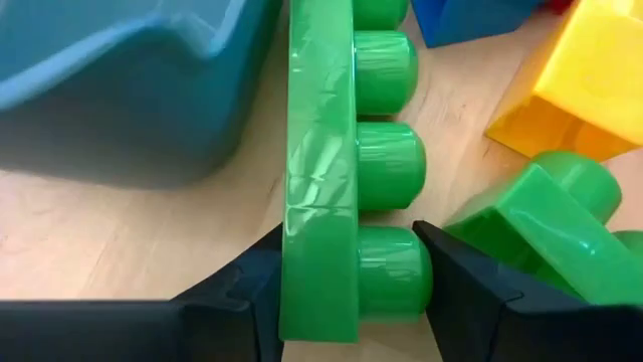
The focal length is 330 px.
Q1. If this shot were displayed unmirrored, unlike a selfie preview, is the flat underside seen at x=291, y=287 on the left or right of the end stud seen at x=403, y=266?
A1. Left

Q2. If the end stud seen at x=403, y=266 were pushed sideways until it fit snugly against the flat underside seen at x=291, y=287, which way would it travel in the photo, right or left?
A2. Left

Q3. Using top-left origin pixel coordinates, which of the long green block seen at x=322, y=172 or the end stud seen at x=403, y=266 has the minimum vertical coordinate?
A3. The long green block

